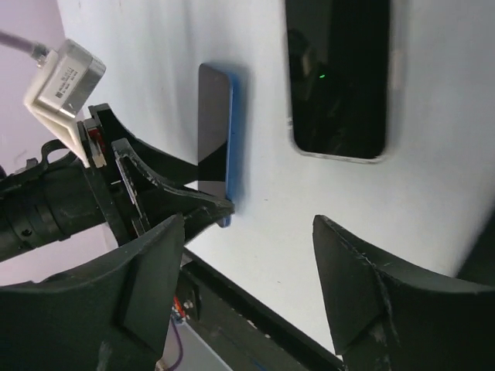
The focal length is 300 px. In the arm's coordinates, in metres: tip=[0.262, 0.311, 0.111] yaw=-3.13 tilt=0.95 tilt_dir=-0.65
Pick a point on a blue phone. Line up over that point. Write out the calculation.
Blue phone: at (219, 88)
Where the gripper would land: (349, 178)
Offset right in the picture ≈ -0.125 m
Offset up in the picture ≈ 0.054 m
Picture right, in the arm's axes = (cos(yaw), sin(yaw)) = (cos(-3.13), sin(-3.13)) = (-1.000, -0.012)
Picture up, in the arm's axes = (-sin(yaw), cos(yaw)) = (0.012, -1.000)
Move = offset right · picture right + offset up · picture up = -0.125 · (-1.000, -0.012) + 0.054 · (0.012, -1.000) = (0.126, -0.052) m
Target = tip + move = (0.262, 0.311) + (0.126, -0.052) = (0.388, 0.259) m
Distance to move = √(0.126² + (-0.052)²) = 0.136 m
Lined up before moving (within 0.02 m)? 0.136 ≥ 0.02, so no
